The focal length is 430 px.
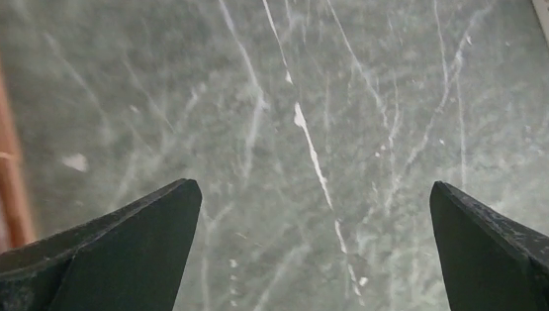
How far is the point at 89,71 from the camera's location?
32.0 centimetres

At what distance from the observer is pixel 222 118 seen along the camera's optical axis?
0.356 meters

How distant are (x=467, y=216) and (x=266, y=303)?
278mm

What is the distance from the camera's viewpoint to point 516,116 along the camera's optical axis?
0.518 meters

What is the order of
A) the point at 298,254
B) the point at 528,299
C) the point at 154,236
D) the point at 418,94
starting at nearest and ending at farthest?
the point at 528,299
the point at 154,236
the point at 298,254
the point at 418,94

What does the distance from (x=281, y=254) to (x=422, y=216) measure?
16.6 cm

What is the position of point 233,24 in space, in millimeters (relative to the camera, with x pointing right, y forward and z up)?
(-34, 368, 112)

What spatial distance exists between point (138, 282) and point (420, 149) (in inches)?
15.09

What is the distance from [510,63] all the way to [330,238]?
0.352m

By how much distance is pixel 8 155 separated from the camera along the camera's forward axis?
0.874ft

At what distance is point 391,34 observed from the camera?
44.1cm

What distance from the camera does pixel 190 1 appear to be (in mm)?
354

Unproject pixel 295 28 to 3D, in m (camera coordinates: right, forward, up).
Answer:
(0.020, 0.393, 0.118)

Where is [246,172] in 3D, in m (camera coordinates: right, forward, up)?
(-0.022, 0.361, -0.014)

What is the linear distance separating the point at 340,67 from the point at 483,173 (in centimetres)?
22.4

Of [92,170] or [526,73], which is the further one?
[526,73]

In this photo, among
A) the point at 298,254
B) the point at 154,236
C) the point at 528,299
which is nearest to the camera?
the point at 528,299

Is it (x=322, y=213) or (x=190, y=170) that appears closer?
(x=190, y=170)

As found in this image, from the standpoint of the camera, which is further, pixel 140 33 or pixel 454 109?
pixel 454 109

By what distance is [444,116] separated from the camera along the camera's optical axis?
46.2 centimetres

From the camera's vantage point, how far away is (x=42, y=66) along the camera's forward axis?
308 mm

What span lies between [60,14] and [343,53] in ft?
0.779

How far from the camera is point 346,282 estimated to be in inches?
15.33
